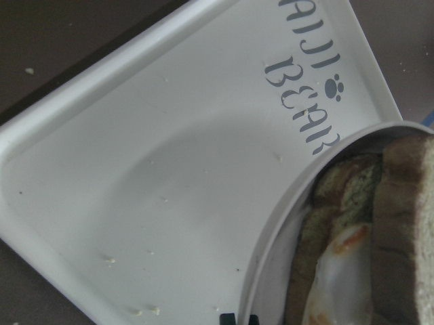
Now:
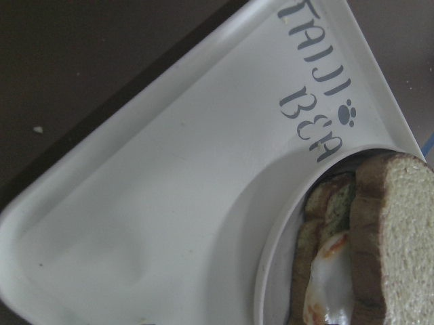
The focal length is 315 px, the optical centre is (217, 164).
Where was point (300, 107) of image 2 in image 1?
[285, 77]
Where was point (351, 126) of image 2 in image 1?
[338, 100]
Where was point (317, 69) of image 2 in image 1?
[305, 41]
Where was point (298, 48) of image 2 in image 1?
[287, 19]
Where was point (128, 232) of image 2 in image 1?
[107, 175]
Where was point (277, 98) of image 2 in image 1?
[262, 65]
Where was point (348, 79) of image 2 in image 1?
[338, 54]
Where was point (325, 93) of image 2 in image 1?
[312, 66]
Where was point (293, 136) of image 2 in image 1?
[276, 103]
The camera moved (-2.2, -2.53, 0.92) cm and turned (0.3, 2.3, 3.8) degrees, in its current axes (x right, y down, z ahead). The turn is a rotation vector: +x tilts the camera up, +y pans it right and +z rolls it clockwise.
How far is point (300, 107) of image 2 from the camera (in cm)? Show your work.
In image 1: (285, 77)
Lens distortion: small
Without the rotation = (285, 77) rotated by (-0.3, -2.3, -3.8) degrees = (266, 76)
Disparity in x = 266 − 300 = -34 px
Pixels from centre = 266 − 217 = 49 px
Depth = (focal length × move right − pixels from centre × move ahead) ÷ disparity = (315 × (-2.2) − 49 × 0.92) ÷ (-34) = (-693 − 45.08) ÷ (-34) = -738.08 ÷ (-34) = 21.7 cm
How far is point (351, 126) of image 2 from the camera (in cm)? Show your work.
In image 1: (338, 100)
Lens distortion: small
Without the rotation = (338, 100) rotated by (-0.3, -2.3, -3.8) degrees = (319, 95)
Disparity in x = 319 − 351 = -32 px
Pixels from centre = 319 − 217 = 102 px
Depth = (focal length × move right − pixels from centre × move ahead) ÷ disparity = (315 × (-2.2) − 102 × 0.92) ÷ (-32) = (-693 − 93.84) ÷ (-32) = -786.84 ÷ (-32) = 24.6 cm
